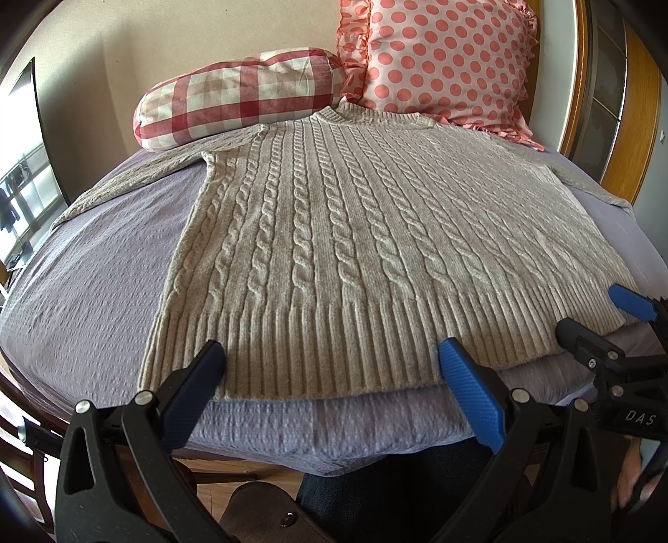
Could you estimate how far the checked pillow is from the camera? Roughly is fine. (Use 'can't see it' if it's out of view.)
35 centimeters
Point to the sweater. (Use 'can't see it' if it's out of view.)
<334, 217>
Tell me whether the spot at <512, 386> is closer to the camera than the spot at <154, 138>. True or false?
True
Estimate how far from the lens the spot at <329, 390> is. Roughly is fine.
10 centimeters
